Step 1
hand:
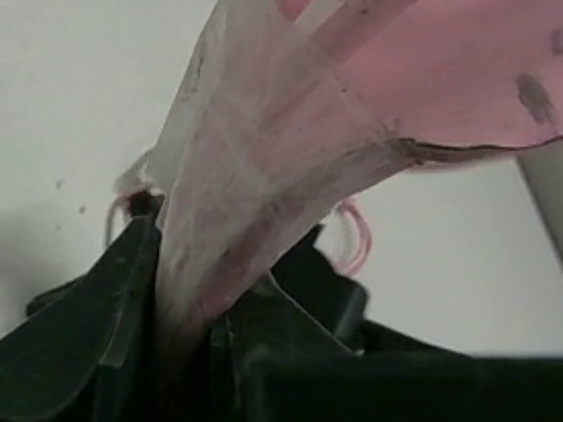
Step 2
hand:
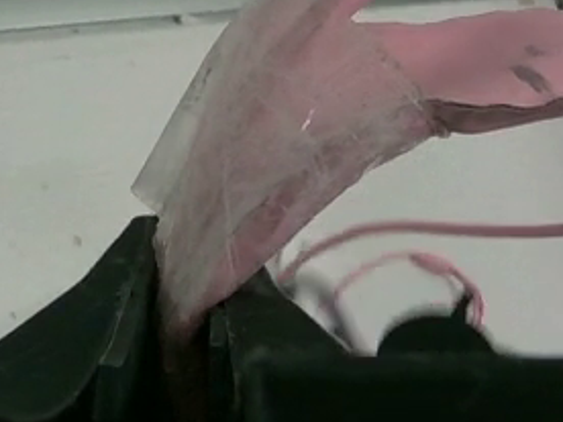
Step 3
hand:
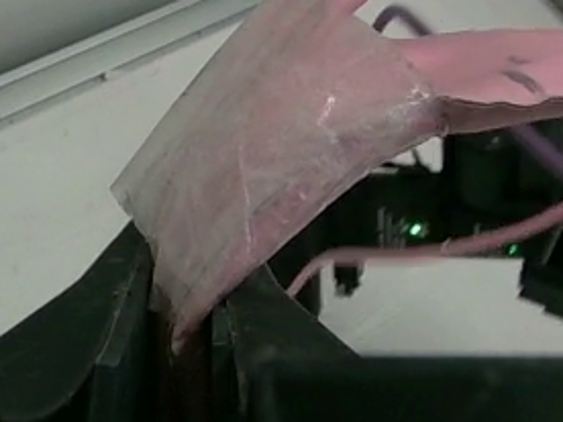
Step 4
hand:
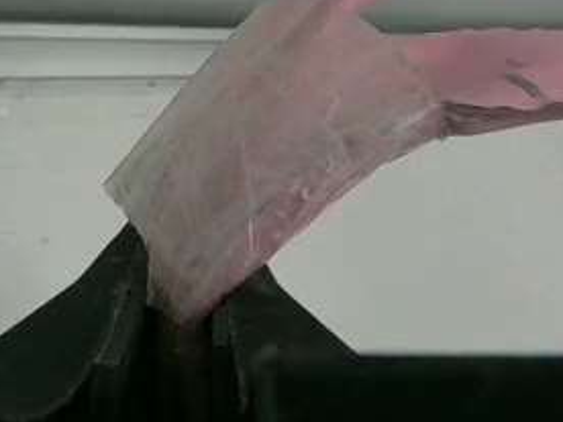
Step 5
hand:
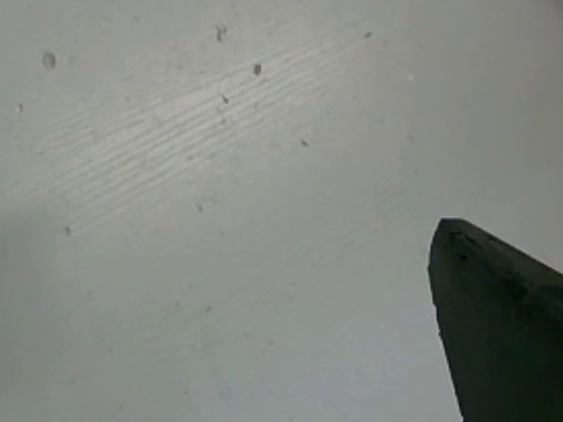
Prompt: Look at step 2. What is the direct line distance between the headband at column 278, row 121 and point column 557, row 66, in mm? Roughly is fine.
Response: 40 millimetres

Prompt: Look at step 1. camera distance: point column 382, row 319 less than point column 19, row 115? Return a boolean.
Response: false

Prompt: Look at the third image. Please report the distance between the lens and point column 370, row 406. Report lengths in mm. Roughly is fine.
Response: 34 millimetres

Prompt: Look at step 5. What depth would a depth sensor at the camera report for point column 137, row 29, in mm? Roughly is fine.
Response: 394 millimetres

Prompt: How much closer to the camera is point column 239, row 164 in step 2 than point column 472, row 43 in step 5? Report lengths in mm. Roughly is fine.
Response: 361 millimetres

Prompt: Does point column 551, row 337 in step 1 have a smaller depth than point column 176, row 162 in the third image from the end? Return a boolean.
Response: false

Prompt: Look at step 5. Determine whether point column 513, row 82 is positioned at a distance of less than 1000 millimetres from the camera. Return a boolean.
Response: true

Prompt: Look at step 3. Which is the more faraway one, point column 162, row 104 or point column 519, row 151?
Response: point column 162, row 104

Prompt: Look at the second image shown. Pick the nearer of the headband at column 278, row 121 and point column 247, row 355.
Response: point column 247, row 355

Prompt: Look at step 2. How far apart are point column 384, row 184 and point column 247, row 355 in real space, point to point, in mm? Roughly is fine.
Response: 656 millimetres

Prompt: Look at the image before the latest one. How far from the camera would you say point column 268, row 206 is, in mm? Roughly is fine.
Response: 106 millimetres

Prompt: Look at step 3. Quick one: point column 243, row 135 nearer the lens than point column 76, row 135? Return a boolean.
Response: true

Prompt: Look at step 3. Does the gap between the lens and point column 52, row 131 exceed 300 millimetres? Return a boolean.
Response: true

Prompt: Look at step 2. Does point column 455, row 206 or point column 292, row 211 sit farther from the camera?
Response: point column 455, row 206

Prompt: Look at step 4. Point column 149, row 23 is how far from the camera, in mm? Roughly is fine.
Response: 620 millimetres

